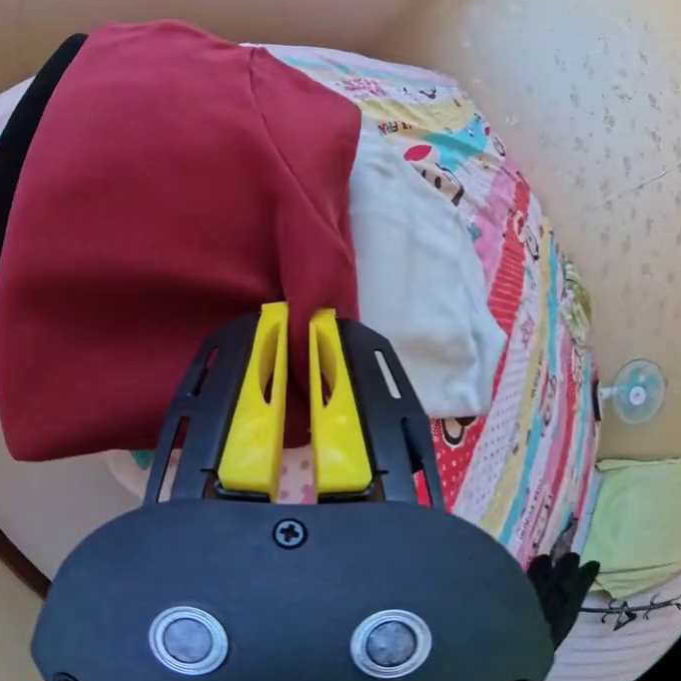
[INFO] white garment position in the image: 417,276
[INFO] proximity winner point 342,450 vs point 548,285: point 342,450
[INFO] viewer distance to point 372,141 (inches): 11
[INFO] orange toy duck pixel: No orange toy duck in this image
